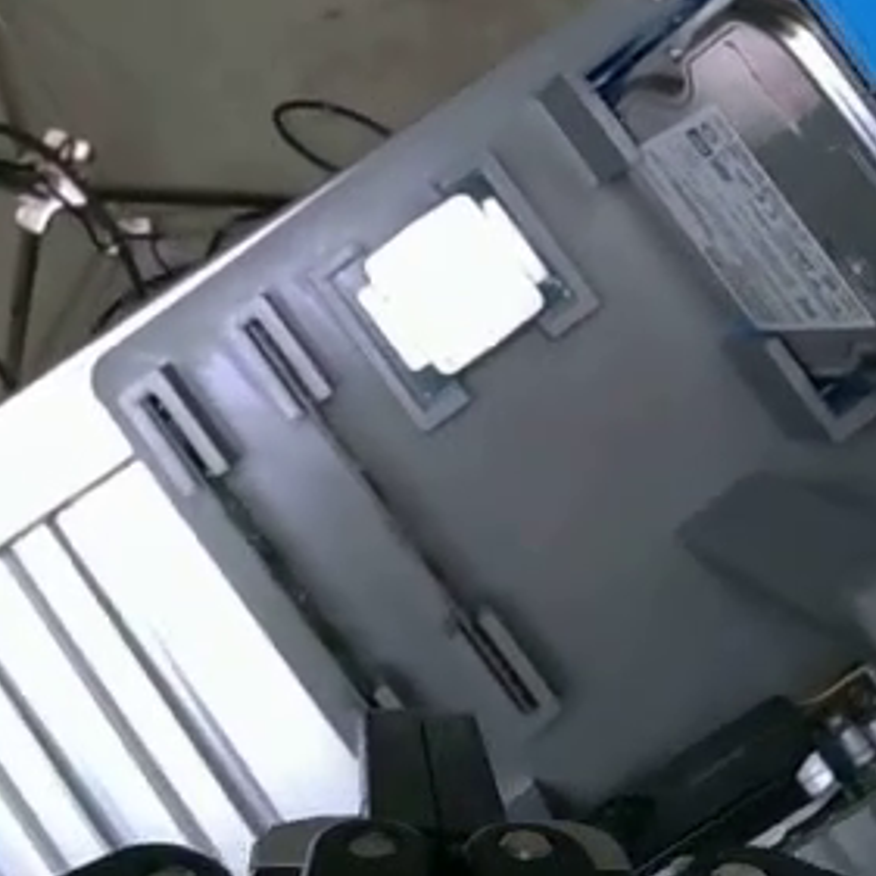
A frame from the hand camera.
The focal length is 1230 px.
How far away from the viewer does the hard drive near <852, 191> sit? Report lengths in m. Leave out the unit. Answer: 0.242
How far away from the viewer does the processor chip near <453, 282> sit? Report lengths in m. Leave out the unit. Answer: 0.356
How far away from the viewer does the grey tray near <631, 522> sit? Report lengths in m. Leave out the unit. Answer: 0.366
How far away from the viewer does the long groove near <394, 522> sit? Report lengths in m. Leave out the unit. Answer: 0.361
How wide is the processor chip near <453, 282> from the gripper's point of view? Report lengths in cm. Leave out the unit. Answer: 5.0
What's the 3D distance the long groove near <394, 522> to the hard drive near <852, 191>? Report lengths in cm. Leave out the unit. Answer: 16.9
